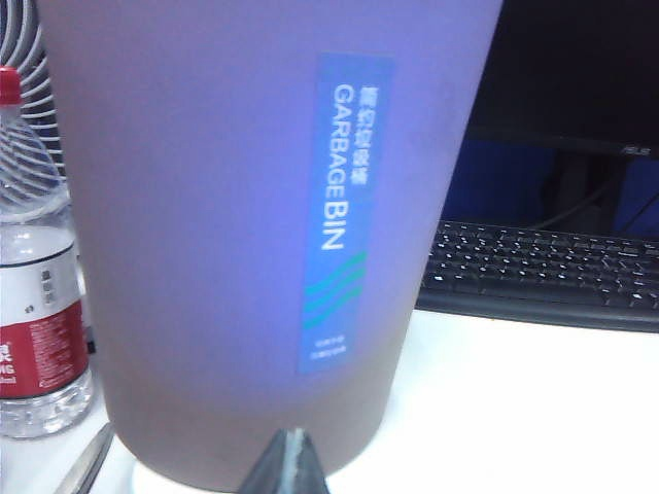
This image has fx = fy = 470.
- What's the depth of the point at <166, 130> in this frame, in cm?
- 14.8 cm.
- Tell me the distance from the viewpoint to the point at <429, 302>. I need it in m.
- 0.409 m.
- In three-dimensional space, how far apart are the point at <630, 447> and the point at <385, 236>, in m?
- 0.229 m.
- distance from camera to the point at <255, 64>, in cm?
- 13.9 cm.
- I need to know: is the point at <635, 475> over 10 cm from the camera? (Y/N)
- Y.
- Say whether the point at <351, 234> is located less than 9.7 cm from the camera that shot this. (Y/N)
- N.
